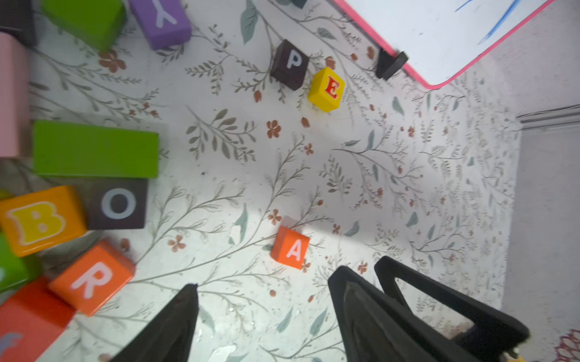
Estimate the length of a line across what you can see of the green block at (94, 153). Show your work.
Actual span ≈ 3.0 cm
Edge pixels: (94, 176), (96, 126)
Span in the image = √((96 − 94)² + (176 − 126)²) = 50 px
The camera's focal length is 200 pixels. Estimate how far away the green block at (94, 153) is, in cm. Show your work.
Depth = focal length × actual span ÷ span in the image = 200 × 3.0 ÷ 50 = 12.0 cm
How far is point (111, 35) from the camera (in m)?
0.14
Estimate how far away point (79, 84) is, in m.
0.14
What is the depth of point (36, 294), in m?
0.11
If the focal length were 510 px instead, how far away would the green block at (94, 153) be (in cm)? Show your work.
Depth = focal length × actual span ÷ span in the image = 510 × 3.0 ÷ 50 = 30.6 cm
